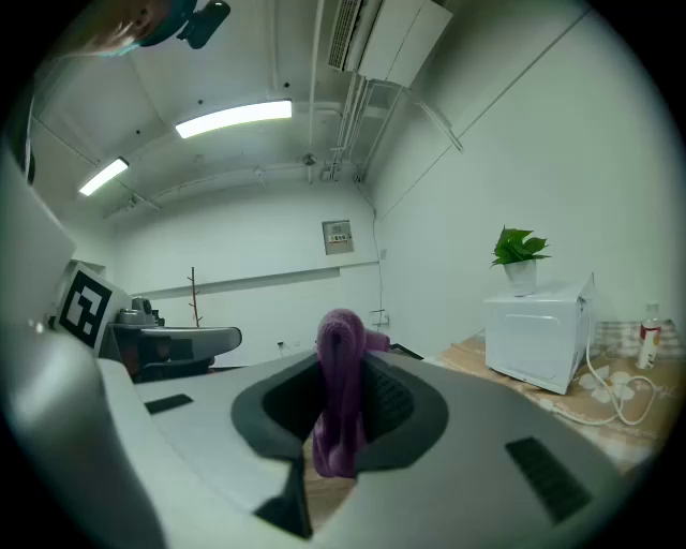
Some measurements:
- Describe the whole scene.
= This is a wide fisheye view of a room with pale walls and bright ceiling lights, taken from a gripper. The gripper's dark jaws are around a soft purple item in the foreground. To the right, a leafy green plant in a white pot stands on a white box-shaped appliance, with a bottle nearby on a patterned covering.
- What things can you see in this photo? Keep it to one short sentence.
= I can see gripper jaws, a cloth, a potted plant, a white box-shaped appliance, a bottle, a coat stand, ceiling lights and a black-and-white marker.
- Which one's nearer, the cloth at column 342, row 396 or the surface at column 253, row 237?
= cloth at column 342, row 396
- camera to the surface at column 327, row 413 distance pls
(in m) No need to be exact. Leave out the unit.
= 0.1
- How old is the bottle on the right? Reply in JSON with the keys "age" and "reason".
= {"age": null, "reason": "The photo doesn't show how old the bottle is."}
